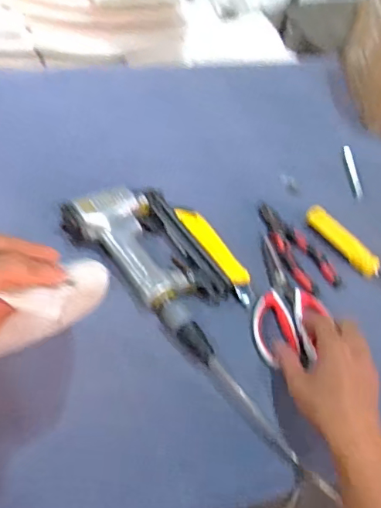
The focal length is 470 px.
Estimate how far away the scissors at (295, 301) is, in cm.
56.3
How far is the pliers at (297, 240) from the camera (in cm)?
61.8
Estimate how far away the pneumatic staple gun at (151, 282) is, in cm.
56.1
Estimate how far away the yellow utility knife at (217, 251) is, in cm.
58.6
